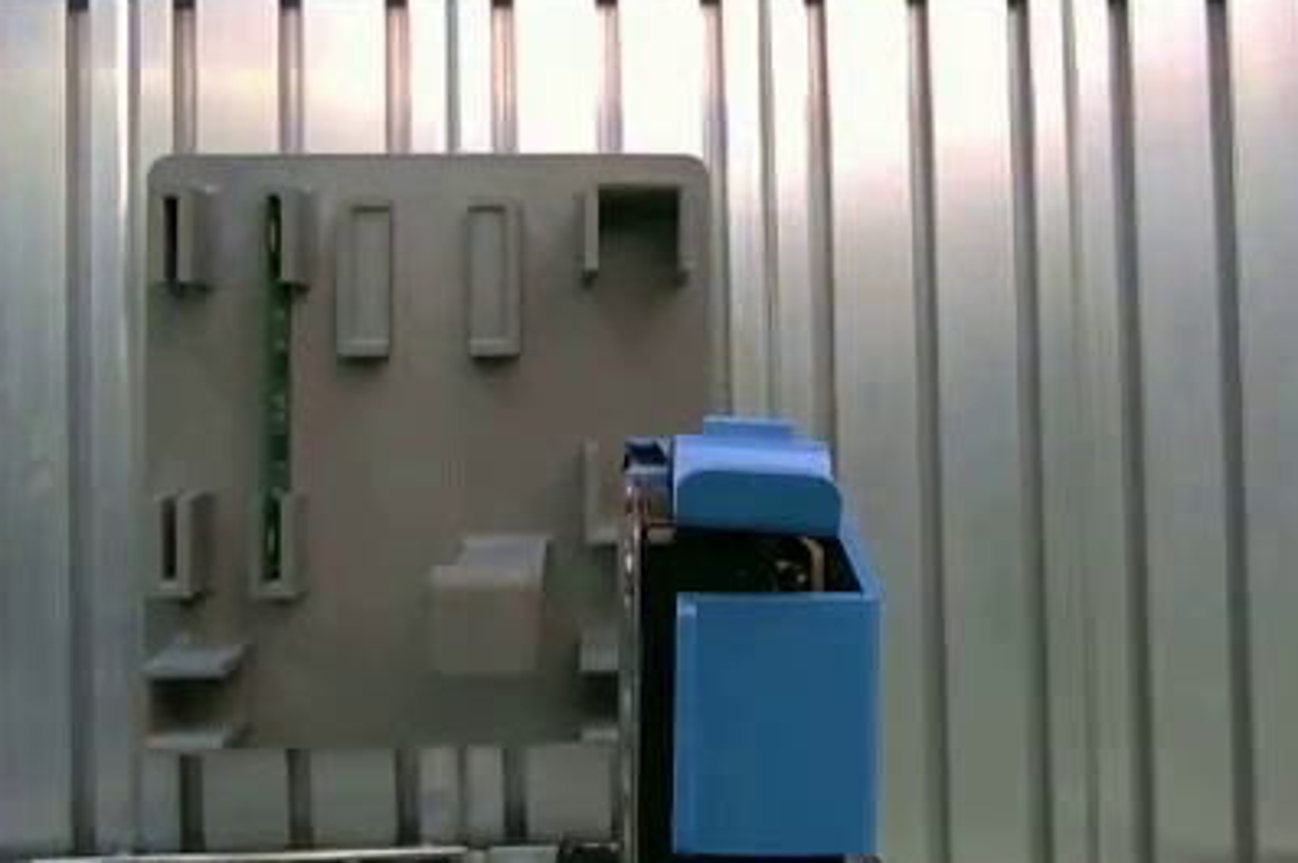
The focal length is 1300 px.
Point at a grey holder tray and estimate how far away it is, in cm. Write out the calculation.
Pixel: (407, 354)
Opposite edges: (428, 158), (428, 743)
Size in pixels = 743 - 158 = 585 px
Actual size ≈ 21.5 cm
Distance = focal length × actual size / size in pixels = 1300 × 21.5 / 585 = 47.8 cm
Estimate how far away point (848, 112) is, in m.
0.495
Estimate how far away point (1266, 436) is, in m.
0.498
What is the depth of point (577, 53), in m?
0.490
